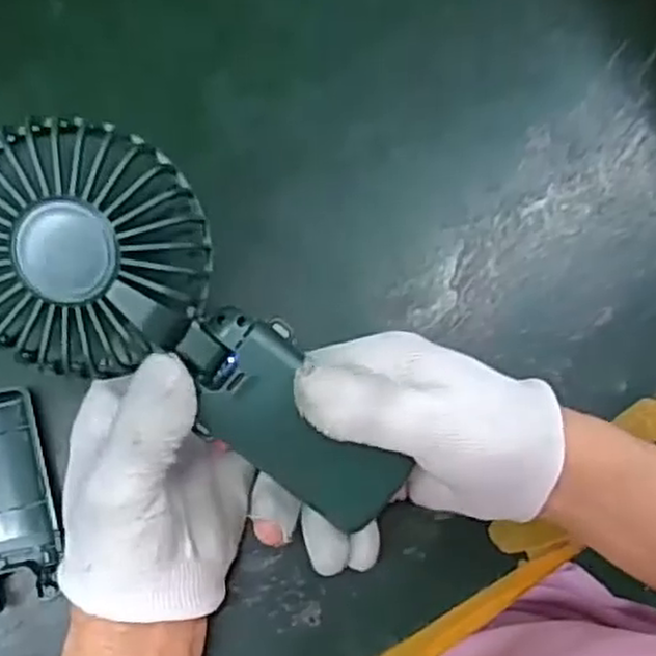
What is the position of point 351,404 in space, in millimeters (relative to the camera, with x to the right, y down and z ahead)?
(9, 29, 271)

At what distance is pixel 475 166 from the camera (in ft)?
1.346

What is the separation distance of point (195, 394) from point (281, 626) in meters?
0.136

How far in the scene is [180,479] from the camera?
317 millimetres

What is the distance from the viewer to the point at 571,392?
1.268ft

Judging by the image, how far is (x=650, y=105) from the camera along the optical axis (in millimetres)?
426

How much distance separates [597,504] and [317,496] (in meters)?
0.116

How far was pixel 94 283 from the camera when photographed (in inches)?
10.47

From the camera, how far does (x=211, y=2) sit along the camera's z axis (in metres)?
0.413

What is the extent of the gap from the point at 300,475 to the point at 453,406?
0.209ft

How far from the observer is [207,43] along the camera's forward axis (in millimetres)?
409

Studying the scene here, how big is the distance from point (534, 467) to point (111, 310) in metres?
0.163

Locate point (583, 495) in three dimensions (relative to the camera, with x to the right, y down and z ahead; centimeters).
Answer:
(10.5, 6.9, 30.3)

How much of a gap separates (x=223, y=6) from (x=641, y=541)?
31.7 centimetres

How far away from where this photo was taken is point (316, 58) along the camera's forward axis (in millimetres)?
415

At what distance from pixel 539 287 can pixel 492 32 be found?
0.129 m

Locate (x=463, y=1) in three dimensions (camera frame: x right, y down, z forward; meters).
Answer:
(0.069, -0.156, 0.421)

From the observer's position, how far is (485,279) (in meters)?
0.397
